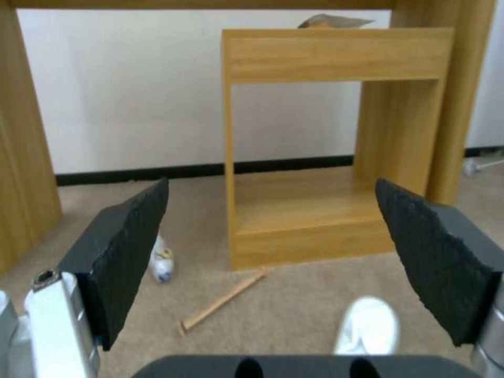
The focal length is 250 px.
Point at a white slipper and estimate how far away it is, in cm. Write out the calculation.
Pixel: (367, 325)
Edge pixels: (339, 325), (399, 325)
Apparent span = 399 - 339 = 60 px
Real span ≈ 13.2 cm
Distance from the camera = focal length · real span / apparent span = 250 · 13.2 / 60 = 55.0 cm
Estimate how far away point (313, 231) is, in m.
0.726
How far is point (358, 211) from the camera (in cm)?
79.0
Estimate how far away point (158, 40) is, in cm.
113.2
